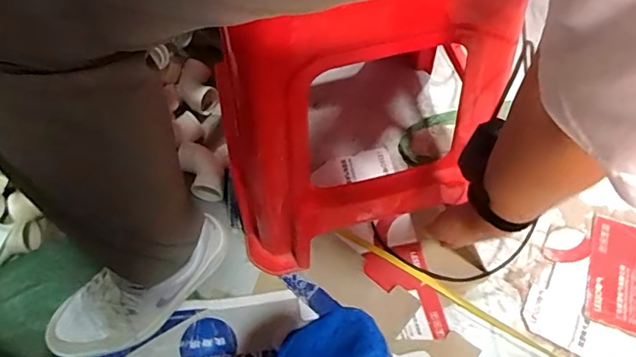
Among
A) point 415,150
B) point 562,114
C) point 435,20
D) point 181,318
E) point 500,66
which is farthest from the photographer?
point 415,150

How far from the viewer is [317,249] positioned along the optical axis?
2.454ft

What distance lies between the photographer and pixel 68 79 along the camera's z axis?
0.293 meters

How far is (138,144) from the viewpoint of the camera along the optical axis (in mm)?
388

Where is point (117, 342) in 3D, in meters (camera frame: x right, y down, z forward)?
(-0.263, 0.214, 0.613)

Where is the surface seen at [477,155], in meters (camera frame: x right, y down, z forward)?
(0.160, -0.024, 0.475)

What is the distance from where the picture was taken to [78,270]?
700 millimetres

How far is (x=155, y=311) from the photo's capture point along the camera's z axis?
61.7 cm

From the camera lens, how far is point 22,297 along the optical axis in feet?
2.184

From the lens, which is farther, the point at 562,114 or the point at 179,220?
the point at 179,220

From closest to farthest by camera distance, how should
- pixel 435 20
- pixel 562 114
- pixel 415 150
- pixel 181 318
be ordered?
pixel 562 114, pixel 435 20, pixel 181 318, pixel 415 150

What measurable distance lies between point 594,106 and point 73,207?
397 millimetres

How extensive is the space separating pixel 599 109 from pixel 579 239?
612 millimetres

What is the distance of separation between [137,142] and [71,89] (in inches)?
3.52

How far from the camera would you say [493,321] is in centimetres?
69.6

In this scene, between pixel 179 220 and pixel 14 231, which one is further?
pixel 14 231

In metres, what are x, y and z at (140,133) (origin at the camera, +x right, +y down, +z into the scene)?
(-0.148, -0.038, 0.380)

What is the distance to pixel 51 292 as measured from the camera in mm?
675

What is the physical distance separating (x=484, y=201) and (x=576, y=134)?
0.223 m

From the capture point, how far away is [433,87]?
0.906 meters

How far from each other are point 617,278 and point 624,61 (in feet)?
2.126

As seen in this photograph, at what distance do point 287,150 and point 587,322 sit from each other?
503mm

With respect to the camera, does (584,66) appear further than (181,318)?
No
